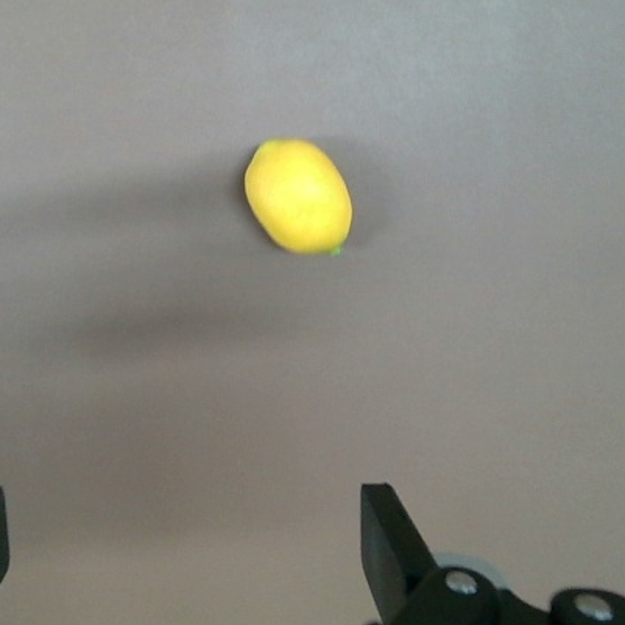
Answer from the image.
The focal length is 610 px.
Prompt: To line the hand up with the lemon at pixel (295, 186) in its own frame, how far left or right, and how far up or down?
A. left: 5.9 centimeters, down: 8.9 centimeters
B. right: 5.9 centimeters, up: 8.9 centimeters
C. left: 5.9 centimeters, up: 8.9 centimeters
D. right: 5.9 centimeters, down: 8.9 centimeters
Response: B. right: 5.9 centimeters, up: 8.9 centimeters

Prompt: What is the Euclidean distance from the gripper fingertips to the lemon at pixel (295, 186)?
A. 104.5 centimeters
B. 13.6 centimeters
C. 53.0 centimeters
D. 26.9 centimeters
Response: D. 26.9 centimeters

